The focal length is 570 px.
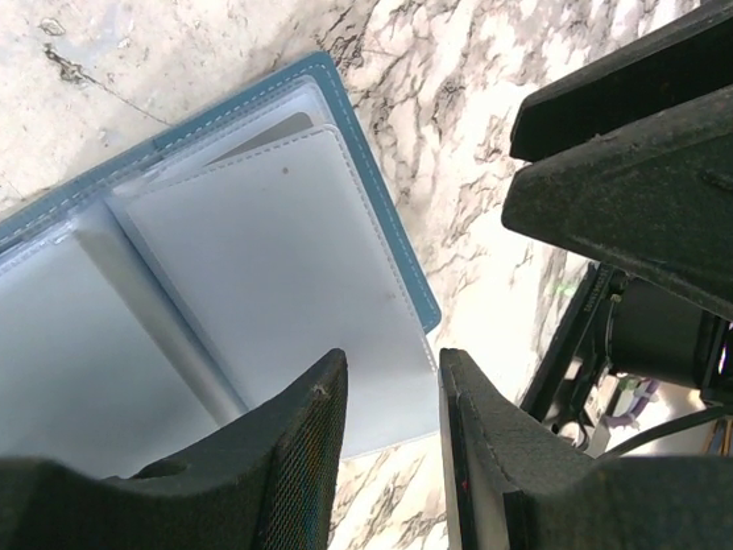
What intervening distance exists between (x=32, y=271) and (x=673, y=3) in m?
0.425

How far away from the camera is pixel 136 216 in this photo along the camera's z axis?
141mm

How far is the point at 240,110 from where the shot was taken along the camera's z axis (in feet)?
0.504

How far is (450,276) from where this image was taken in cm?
24.5

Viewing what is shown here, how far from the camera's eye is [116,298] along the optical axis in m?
0.140

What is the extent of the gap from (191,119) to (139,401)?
73mm

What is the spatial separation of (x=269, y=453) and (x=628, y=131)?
3.09 inches

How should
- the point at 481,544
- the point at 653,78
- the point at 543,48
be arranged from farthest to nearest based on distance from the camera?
1. the point at 543,48
2. the point at 653,78
3. the point at 481,544

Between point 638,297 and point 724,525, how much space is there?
1.076 ft

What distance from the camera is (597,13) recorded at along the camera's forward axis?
30.7 centimetres

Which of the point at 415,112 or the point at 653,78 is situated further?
the point at 415,112

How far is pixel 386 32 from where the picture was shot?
0.664 ft

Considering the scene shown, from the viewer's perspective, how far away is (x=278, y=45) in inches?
6.83

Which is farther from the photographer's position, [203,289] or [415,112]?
[415,112]

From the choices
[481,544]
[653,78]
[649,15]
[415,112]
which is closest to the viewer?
[481,544]

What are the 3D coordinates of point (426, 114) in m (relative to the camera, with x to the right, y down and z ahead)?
(0.024, -0.062, 0.221)

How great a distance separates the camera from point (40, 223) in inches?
5.26

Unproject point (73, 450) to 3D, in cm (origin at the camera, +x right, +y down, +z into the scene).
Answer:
(-6.7, 4.0, 13.6)

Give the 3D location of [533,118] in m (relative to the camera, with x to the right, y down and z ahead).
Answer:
(0.038, -0.036, 0.127)

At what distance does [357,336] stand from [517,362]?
6.57 inches

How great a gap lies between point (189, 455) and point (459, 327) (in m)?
0.184

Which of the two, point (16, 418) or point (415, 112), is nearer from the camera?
point (16, 418)

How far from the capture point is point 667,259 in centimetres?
10.5
